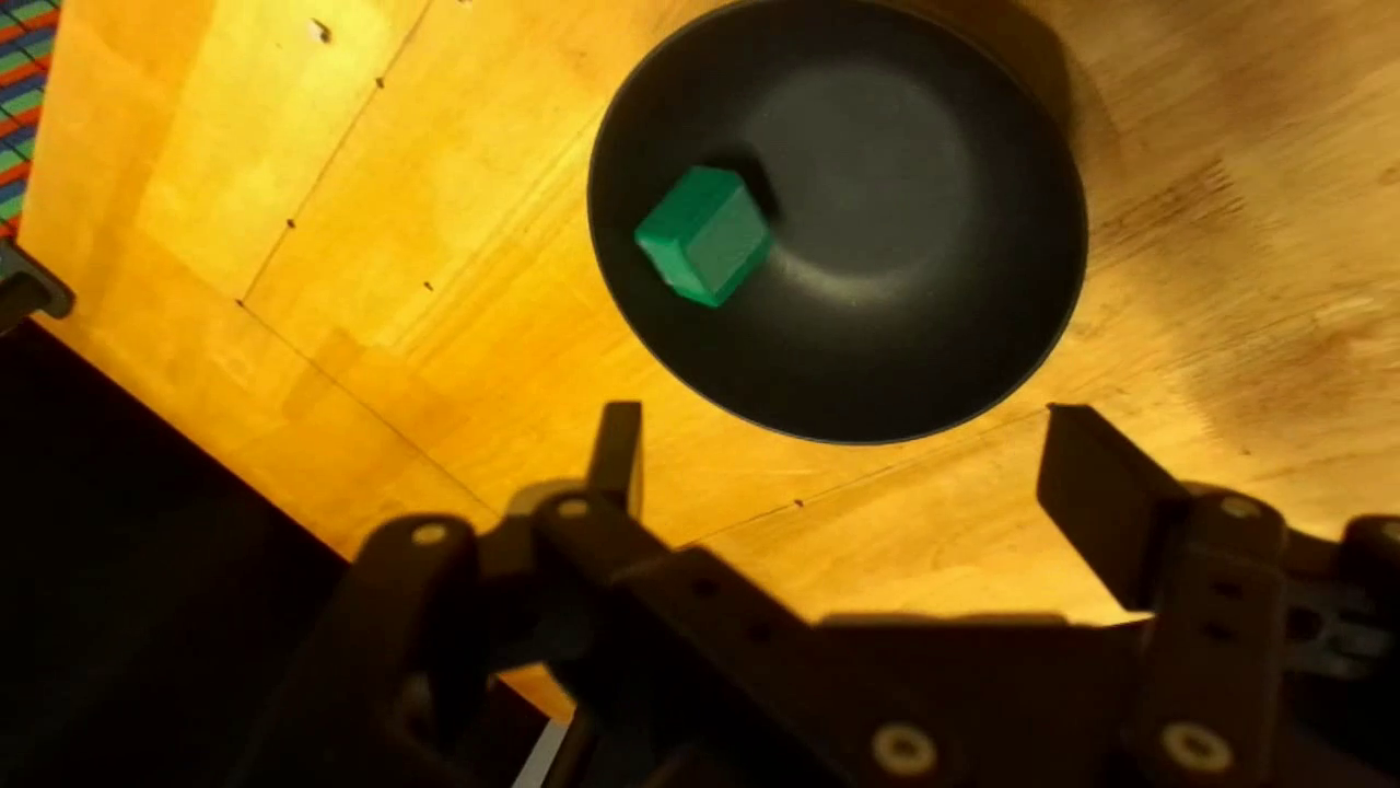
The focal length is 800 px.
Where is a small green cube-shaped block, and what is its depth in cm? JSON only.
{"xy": [707, 239], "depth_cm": 30.8}
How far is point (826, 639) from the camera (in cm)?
8.0
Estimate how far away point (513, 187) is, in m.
0.387
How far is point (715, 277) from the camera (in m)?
0.320
